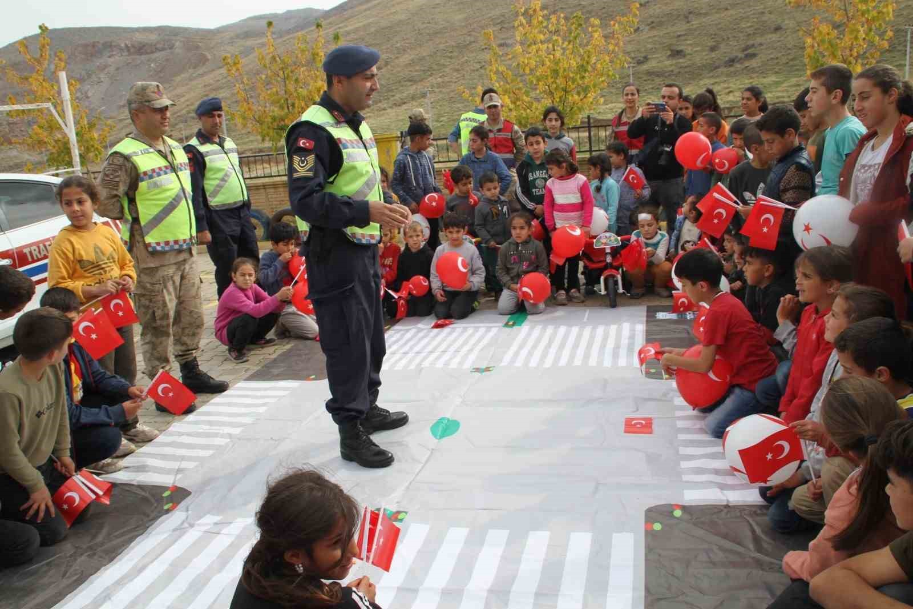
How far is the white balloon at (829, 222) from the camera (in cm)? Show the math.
Edges: (792, 227), (858, 227)
Real size ~ 31.2 cm
Apparent size = 858 - 792 = 66 px
Focal length ~ 750 px
Depth = focal length * real size / apparent size = 750 * 31.2 / 66 = 354.5 cm
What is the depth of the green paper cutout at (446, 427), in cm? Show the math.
Edges: (429, 428), (459, 428)
Real size ~ 15.9 cm
Apparent size = 459 - 429 = 30 px
Depth = focal length * real size / apparent size = 750 * 15.9 / 30 = 397.5 cm
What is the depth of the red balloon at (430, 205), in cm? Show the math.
Edges: (418, 205), (445, 205)
Real size ~ 24.9 cm
Apparent size = 445 - 418 = 27 px
Depth = focal length * real size / apparent size = 750 * 24.9 / 27 = 691.7 cm
